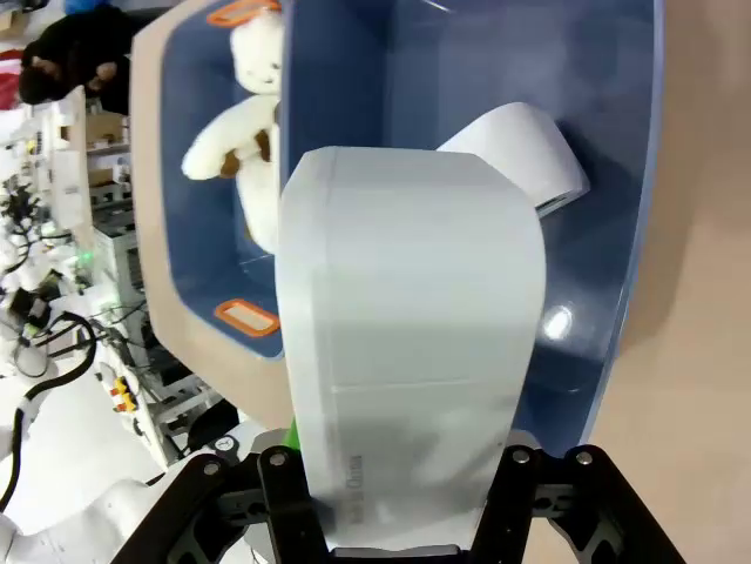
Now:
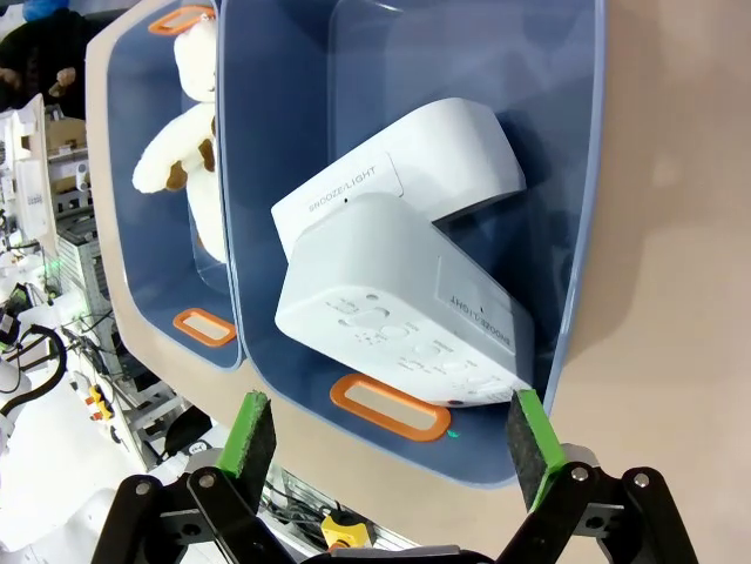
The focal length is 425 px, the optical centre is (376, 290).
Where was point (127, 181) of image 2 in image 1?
[173, 171]
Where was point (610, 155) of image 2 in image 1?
[662, 162]
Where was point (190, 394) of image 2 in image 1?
[222, 387]
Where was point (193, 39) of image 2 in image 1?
[252, 31]
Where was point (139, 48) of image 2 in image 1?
[194, 39]
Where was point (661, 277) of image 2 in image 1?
[706, 284]
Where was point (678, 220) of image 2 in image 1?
[724, 227]
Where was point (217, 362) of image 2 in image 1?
[260, 352]
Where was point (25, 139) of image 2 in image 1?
[64, 129]
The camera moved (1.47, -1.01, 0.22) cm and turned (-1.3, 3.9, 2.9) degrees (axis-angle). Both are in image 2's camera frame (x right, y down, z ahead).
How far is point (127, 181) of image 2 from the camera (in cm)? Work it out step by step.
In image 1: (173, 171)
Lens distortion: too large to triangulate
Estimated depth: about 35.7 cm
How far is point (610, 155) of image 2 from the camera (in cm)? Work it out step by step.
In image 1: (662, 162)
Lens distortion: too large to triangulate
Estimated depth: about 19.4 cm
